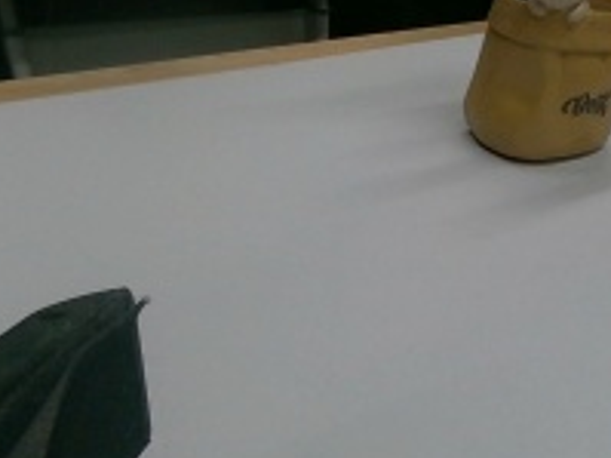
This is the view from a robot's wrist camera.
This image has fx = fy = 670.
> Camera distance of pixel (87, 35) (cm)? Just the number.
168.4
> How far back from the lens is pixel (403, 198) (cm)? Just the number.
31.2
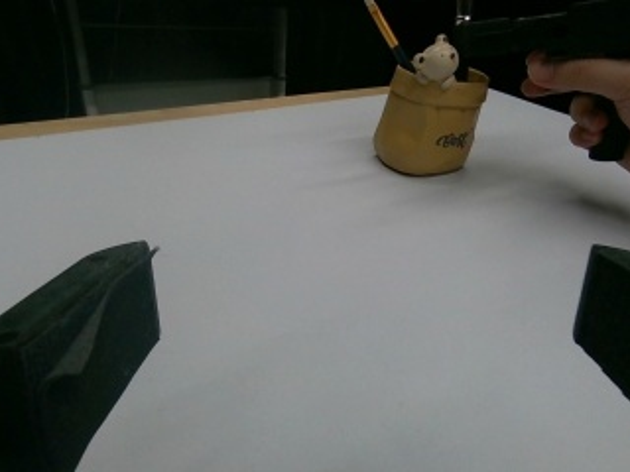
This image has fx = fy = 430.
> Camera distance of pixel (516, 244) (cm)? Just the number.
28.0
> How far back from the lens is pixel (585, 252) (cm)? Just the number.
28.0
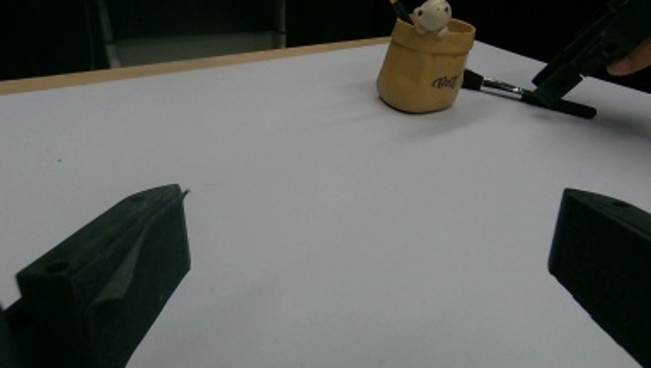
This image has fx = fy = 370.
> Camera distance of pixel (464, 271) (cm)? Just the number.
19.7
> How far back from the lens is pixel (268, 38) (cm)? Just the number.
175.4
